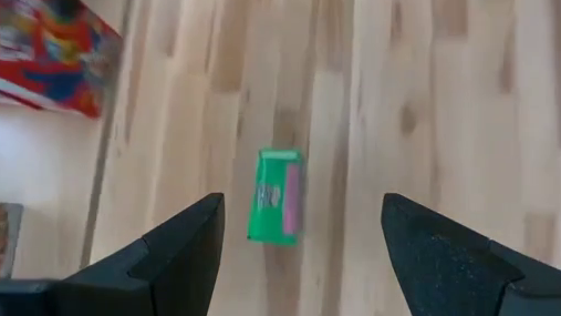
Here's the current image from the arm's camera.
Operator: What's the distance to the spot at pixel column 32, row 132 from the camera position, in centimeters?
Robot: The z-distance from the camera to the spot at pixel column 32, row 132 is 29.3 cm.
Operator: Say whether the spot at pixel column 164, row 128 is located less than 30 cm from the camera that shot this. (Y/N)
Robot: N.
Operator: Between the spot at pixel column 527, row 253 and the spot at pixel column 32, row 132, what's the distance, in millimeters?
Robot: The straight-line distance between the spot at pixel column 527, row 253 and the spot at pixel column 32, row 132 is 482 mm.
